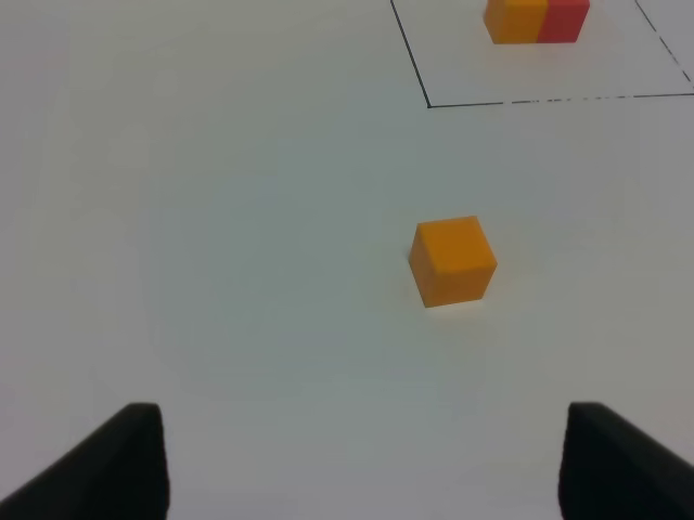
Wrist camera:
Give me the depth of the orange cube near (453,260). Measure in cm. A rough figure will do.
The depth is 32 cm.
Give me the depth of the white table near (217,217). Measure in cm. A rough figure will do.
The depth is 38 cm.
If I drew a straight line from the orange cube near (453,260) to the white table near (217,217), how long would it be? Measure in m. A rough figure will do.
Estimated: 0.14 m.
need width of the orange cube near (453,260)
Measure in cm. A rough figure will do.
roughly 5 cm
